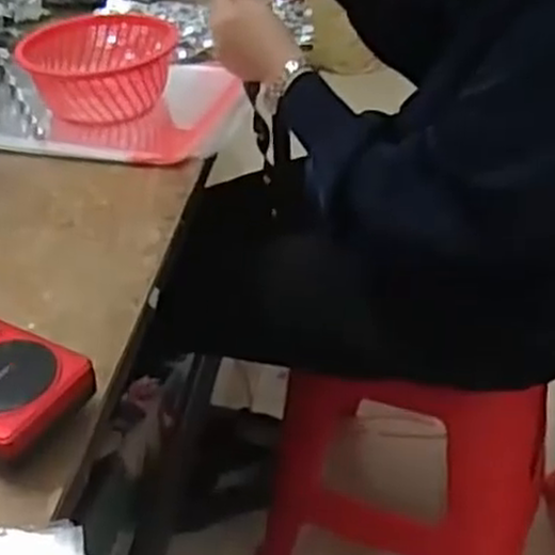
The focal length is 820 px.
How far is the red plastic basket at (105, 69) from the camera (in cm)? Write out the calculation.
Edge pixels: (14, 55), (173, 55)
Real size ~ 19.1 cm
Size in pixels = 173 - 14 = 159 px
Distance = focal length * real size / size in pixels = 820 * 19.1 / 159 = 98.5 cm
